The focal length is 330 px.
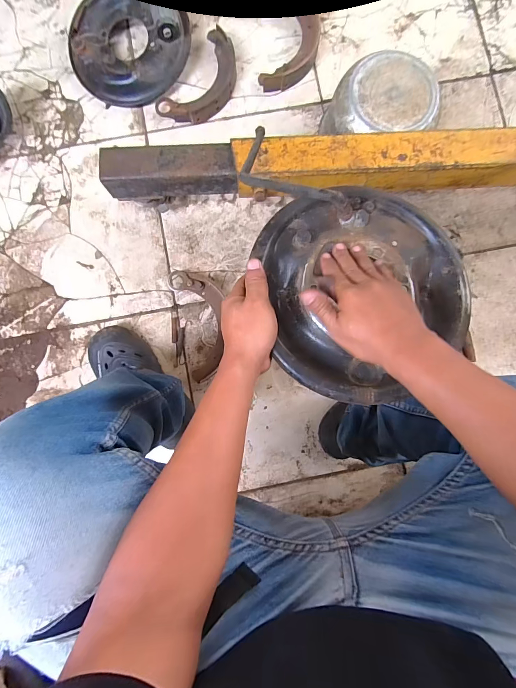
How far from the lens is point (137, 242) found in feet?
2.35

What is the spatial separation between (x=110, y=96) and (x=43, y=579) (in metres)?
0.88

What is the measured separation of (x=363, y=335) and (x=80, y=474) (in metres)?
0.28

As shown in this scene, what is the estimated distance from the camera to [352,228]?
419 mm

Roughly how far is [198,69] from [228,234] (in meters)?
0.38

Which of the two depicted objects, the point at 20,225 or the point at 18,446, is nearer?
the point at 18,446

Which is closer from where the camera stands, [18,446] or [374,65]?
[18,446]

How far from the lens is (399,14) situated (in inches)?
29.39

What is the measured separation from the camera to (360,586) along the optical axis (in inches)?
12.34

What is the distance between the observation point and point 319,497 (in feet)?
2.21

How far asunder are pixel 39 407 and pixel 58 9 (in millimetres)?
928

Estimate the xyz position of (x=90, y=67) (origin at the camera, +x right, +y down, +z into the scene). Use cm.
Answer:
(-36.1, -59.7, 71.2)

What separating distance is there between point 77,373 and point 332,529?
58.0 cm

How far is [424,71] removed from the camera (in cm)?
61.0

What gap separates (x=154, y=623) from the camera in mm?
215

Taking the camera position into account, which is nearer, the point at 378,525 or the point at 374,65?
the point at 378,525

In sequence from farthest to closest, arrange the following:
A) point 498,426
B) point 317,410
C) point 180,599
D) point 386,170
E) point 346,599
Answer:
point 317,410 → point 386,170 → point 346,599 → point 498,426 → point 180,599

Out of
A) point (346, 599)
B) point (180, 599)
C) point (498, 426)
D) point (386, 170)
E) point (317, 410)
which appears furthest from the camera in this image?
point (317, 410)

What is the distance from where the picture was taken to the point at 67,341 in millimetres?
702

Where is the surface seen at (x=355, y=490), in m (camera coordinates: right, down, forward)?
(0.199, 0.299, 0.675)

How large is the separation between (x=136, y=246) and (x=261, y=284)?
467 millimetres

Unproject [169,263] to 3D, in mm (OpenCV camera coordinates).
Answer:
(-190, -174, 711)

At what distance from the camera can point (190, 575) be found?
9.52 inches
